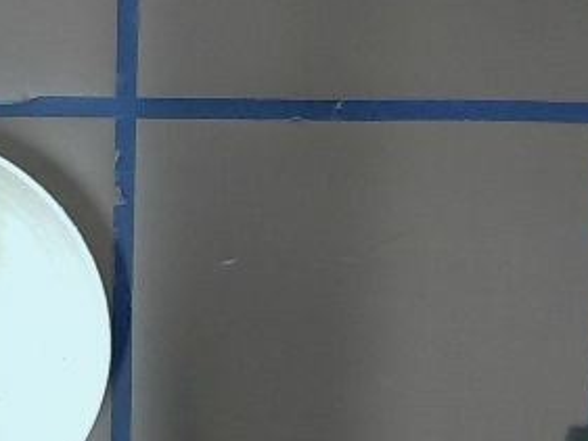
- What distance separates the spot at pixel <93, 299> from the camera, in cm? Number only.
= 45.1
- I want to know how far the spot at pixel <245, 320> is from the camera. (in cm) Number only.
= 47.2
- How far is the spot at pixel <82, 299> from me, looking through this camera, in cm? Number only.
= 45.3
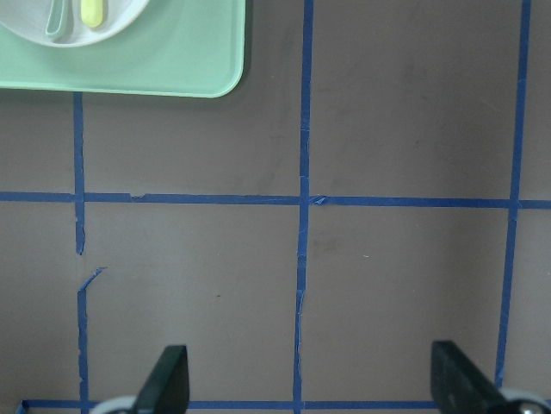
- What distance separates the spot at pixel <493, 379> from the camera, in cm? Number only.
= 46.5
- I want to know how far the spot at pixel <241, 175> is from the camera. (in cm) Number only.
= 43.2
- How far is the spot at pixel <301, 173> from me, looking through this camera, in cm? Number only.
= 43.4
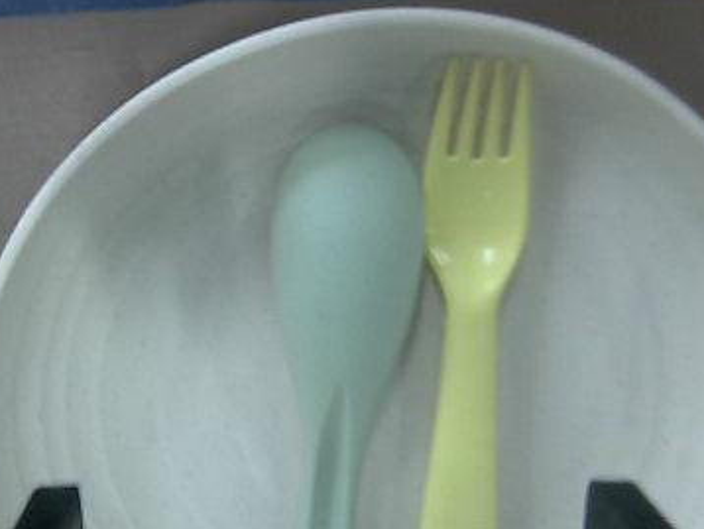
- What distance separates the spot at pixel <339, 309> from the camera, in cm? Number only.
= 21.1
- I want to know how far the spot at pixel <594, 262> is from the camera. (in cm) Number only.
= 24.0
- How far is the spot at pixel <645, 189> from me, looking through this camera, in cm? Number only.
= 22.7
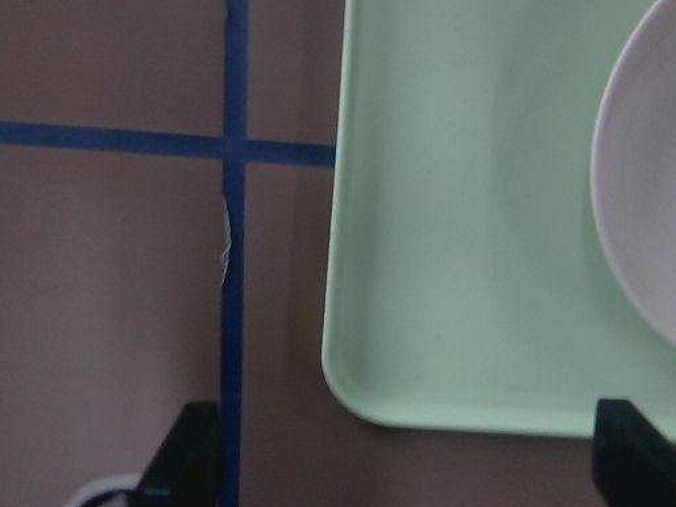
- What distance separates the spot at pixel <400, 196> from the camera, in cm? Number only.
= 26.8
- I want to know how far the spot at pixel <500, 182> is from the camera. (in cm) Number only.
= 26.9
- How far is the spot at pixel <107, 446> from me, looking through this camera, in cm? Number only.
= 27.2
